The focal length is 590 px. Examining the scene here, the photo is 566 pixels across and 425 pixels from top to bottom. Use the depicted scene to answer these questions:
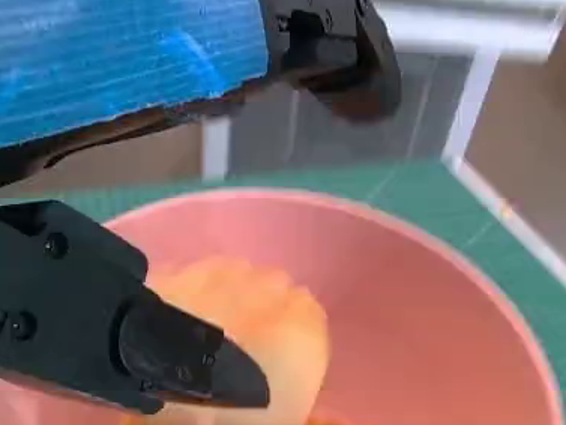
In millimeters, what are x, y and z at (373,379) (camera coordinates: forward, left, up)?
(288, -45, -83)

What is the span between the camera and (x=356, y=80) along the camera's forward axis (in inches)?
5.79

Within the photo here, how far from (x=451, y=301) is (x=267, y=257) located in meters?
0.093

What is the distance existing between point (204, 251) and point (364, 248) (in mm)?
80

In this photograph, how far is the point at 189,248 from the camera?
0.287 metres

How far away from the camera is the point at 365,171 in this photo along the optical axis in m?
0.514

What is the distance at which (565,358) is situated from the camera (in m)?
0.357

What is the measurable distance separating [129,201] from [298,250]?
0.178 metres

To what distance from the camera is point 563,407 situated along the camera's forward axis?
324 mm

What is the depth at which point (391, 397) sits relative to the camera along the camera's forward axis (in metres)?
0.277

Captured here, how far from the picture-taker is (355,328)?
0.980ft

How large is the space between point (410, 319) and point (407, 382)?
3.0 cm

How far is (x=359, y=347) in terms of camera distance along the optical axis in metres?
0.296

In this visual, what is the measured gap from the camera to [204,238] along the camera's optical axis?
291mm

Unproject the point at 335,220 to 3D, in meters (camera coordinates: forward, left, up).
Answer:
(0.300, -0.027, -0.004)

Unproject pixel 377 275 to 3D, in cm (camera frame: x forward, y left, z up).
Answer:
(29.5, -4.7, -3.2)
